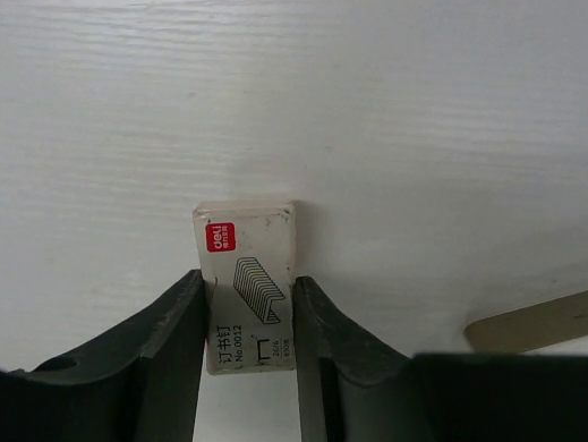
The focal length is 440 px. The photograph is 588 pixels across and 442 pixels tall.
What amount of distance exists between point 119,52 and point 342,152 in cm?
7.9

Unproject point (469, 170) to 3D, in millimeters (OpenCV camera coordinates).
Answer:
(55, -16, 144)

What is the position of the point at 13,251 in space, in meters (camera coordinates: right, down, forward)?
(-0.106, 0.011, 0.160)

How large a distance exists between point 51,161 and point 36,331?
69 millimetres

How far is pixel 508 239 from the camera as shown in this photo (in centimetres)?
14.8

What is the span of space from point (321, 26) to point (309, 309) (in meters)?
0.085

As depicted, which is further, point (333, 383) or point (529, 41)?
point (529, 41)

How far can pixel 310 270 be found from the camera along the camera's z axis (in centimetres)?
15.5

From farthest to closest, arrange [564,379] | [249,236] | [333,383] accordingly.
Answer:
[249,236] → [333,383] → [564,379]

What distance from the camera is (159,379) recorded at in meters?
0.083

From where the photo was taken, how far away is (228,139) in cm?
14.6

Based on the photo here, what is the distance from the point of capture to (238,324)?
0.139m

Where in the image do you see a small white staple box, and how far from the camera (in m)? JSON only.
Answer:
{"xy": [245, 251], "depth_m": 0.133}

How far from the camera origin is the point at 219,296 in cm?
13.6

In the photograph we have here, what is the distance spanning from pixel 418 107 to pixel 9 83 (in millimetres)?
136

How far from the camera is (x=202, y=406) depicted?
0.171 m

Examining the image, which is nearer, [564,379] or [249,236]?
[564,379]

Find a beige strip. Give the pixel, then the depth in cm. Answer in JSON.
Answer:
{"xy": [554, 319], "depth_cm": 14.4}

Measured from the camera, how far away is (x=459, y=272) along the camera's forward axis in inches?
5.99
